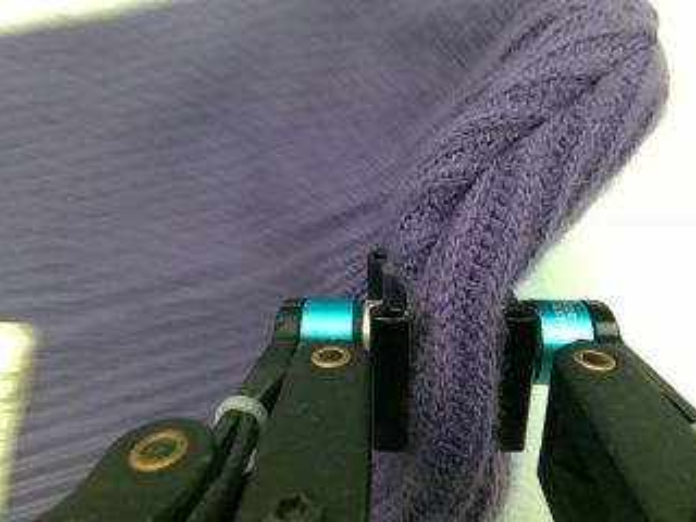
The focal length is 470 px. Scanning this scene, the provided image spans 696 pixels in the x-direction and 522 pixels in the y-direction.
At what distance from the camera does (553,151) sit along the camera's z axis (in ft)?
0.277

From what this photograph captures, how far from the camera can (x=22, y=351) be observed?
0.172 m

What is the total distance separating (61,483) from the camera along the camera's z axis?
0.159m

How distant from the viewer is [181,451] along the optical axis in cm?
5.8

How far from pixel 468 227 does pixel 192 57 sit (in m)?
0.145

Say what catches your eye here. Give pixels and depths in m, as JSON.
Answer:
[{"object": "purple knit hat", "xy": [492, 205], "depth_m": 0.085}]

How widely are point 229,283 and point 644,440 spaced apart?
0.131 m

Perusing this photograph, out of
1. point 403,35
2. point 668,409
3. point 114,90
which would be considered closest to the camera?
point 668,409

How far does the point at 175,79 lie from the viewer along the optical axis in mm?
183

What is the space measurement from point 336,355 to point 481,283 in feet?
0.094

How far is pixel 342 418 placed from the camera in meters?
0.061

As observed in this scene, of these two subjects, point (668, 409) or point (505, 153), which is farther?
point (505, 153)

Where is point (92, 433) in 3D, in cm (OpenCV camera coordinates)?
(-8.3, 5.6, 16.0)

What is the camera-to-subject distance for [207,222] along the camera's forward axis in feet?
0.548

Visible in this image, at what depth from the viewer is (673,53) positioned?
14.5cm

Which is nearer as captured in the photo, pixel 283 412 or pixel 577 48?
pixel 283 412

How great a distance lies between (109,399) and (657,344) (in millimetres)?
172

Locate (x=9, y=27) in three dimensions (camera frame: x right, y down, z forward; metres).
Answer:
(-0.139, -0.097, 0.205)
